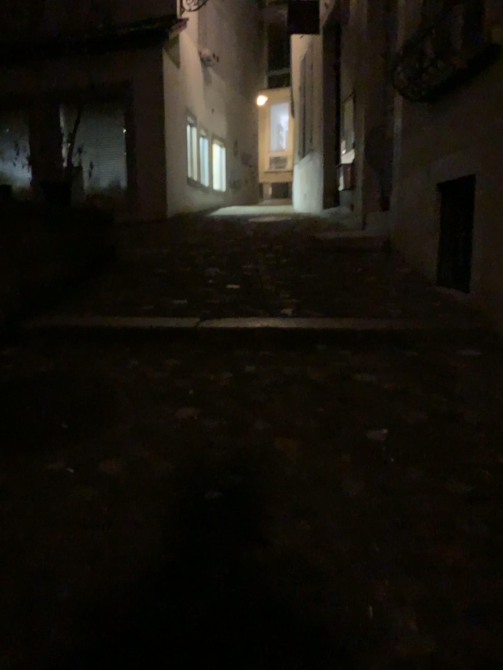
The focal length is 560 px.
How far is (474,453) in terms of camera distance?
2.15 metres

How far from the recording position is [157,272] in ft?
14.9

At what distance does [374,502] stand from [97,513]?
93 centimetres

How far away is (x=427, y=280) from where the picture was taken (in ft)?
14.0

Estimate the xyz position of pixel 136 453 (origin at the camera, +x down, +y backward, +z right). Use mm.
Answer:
(481, -2162, -438)

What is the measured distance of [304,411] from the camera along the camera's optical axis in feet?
8.11

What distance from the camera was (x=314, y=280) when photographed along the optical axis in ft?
14.1

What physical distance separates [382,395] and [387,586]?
1117 millimetres

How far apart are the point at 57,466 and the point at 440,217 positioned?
324cm

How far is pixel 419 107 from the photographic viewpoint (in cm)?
441

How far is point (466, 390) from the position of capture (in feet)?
8.59

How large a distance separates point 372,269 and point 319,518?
10.0 feet

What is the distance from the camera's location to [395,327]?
326cm

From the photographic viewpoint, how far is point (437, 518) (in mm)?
1830

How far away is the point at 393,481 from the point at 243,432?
629mm

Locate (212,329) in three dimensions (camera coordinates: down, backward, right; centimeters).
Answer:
(1, -327, -22)

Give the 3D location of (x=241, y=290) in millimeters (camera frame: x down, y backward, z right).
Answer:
(-265, -4012, -67)
